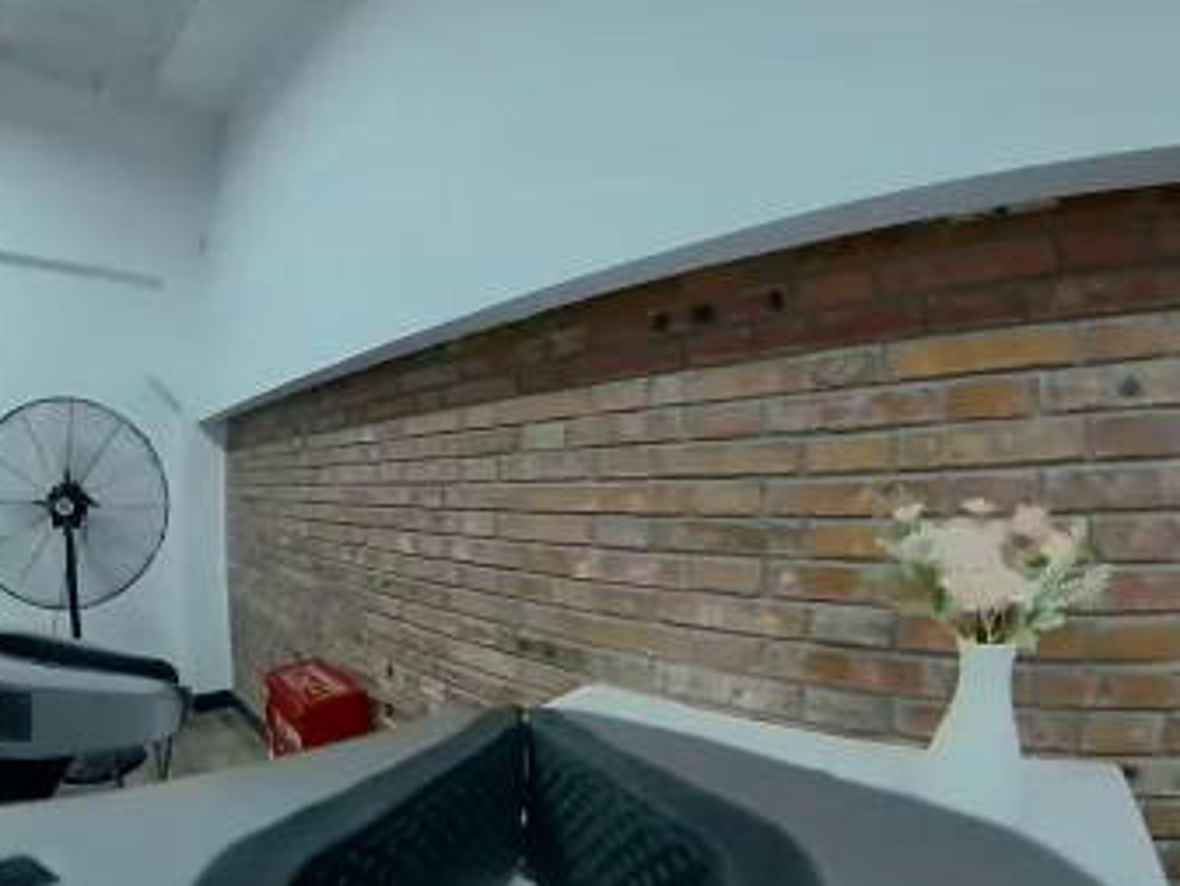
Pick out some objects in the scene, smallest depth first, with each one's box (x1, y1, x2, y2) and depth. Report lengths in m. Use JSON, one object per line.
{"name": "white vase", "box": [917, 641, 1022, 819], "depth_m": 0.356}
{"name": "pink flower bouquet", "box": [879, 497, 1110, 644], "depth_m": 0.374}
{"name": "red box", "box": [266, 662, 375, 756], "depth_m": 1.213}

